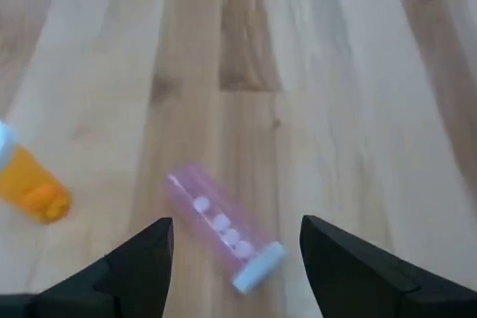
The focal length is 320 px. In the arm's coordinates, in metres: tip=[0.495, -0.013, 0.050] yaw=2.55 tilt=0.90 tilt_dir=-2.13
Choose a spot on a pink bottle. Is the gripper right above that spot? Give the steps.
Pink bottle: pixel (223, 226)
Spot straight below the gripper: (235, 266)
Error right in the image ≈ -0.005 m
Error up in the image ≈ 0.021 m
Image right, in the arm's axes = (cos(yaw), sin(yaw)) = (cos(2.55), sin(2.55)) = (-0.830, 0.558)
Image up, in the arm's axes = (-sin(yaw), cos(yaw)) = (-0.558, -0.830)
Move = error right * image right + error up * image up = -0.005 * (-0.830, 0.558) + 0.021 * (-0.558, -0.830) = (-0.008, -0.020) m
New position = tip + move = (0.495, -0.013) + (-0.008, -0.020) = (0.487, -0.033) m
Length of the move = sqrt((-0.008)^2 + (-0.020)^2) = 0.022 m
Lined up (within 0.02 m)? 0.022 >= 0.02, so no
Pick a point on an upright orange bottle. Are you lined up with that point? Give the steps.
Upright orange bottle: pixel (2, 169)
Spot straight below the gripper: (235, 266)
Error right in the image ≈ -0.089 m
Error up in the image ≈ 0.022 m
Image right, in the arm's axes = (cos(yaw), sin(yaw)) = (cos(2.55), sin(2.55)) = (-0.830, 0.558)
Image up, in the arm's axes = (-sin(yaw), cos(yaw)) = (-0.558, -0.830)
Move = error right * image right + error up * image up = -0.089 * (-0.830, 0.558) + 0.022 * (-0.558, -0.830) = (0.062, -0.068) m
New position = tip + move = (0.495, -0.013) + (0.062, -0.068) = (0.557, -0.081) m
Length of the move = sqrt(0.062^2 + (-0.068)^2) = 0.092 m
Lined up (within 0.02 m)? 0.092 >= 0.02, so no
